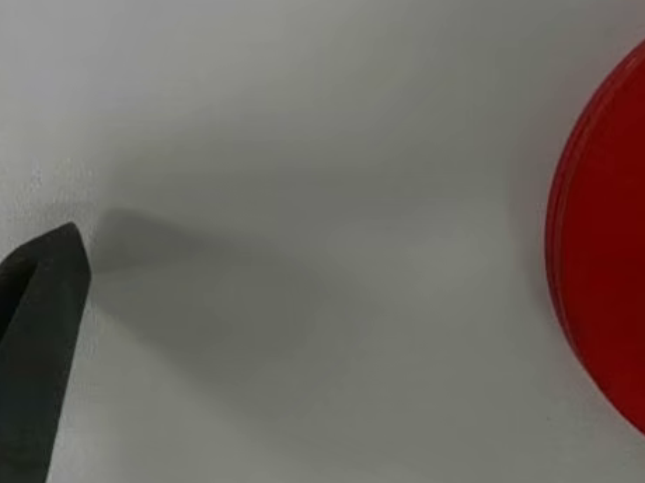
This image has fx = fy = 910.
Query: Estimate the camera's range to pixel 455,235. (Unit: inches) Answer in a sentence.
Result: Measured from the camera, pixel 455,235 is 5.1 inches away.
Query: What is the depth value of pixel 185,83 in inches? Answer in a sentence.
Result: Looking through the camera, pixel 185,83 is about 5.0 inches away.
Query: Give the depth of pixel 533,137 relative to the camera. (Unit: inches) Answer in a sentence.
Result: The distance from the camera to pixel 533,137 is 5.0 inches.
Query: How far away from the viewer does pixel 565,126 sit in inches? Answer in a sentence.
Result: The distance between the lens and pixel 565,126 is 4.9 inches.
